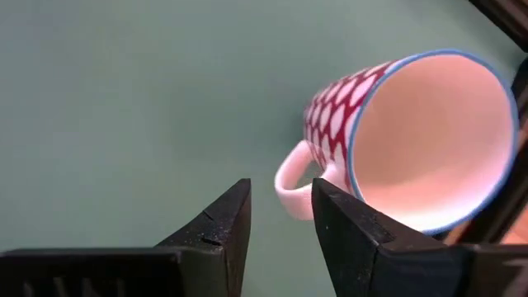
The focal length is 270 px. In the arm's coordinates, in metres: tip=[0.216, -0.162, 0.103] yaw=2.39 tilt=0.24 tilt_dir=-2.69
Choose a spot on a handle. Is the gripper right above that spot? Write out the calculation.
Handle: at (295, 197)
Spot straight below the gripper: (263, 152)
Gap right in the image ≈ 0.009 m
Gap up in the image ≈ -0.011 m
Image right, in the arm's axes = (cos(yaw), sin(yaw)) = (cos(2.39), sin(2.39)) = (-0.731, 0.683)
Image up, in the arm's axes = (-sin(yaw), cos(yaw)) = (-0.683, -0.731)
Move = gap right × image right + gap up × image up = 0.009 × (-0.731, 0.683) + (-0.011) × (-0.683, -0.731) = (0.001, 0.014) m
New position = tip + move = (0.216, -0.162) + (0.001, 0.014) = (0.217, -0.148) m
Length of the move = √(0.001² + 0.014²) = 0.014 m
Lined up (within 0.02 m)? 0.014 < 0.02, so yes
